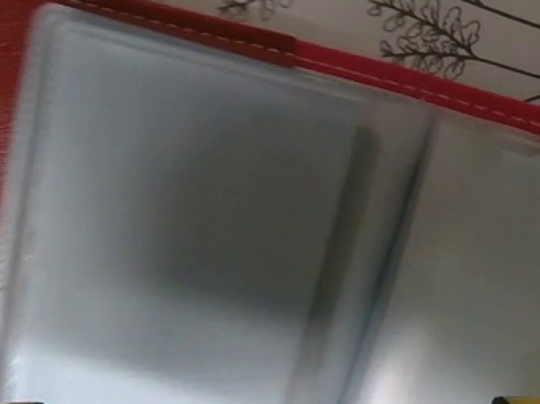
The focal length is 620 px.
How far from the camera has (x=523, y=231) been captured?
99 mm

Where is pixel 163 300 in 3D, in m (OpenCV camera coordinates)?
(-0.019, 0.018, 0.111)

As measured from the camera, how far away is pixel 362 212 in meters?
0.101

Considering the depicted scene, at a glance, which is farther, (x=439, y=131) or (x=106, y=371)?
(x=106, y=371)

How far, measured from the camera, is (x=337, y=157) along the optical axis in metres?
0.099

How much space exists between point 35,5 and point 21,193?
0.036 meters

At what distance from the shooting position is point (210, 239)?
0.107 m

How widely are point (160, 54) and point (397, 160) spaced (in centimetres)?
4.2

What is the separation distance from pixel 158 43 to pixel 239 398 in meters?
0.064

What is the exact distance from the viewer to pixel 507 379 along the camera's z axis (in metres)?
0.105

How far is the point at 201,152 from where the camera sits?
103mm

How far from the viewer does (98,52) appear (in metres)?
0.102

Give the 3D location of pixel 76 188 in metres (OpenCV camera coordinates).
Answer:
(-0.034, -0.002, 0.109)

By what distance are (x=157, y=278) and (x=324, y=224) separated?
32mm

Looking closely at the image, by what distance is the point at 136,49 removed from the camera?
0.331ft

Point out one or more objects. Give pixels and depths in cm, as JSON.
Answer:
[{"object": "card holder", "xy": [212, 305], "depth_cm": 11.0}]
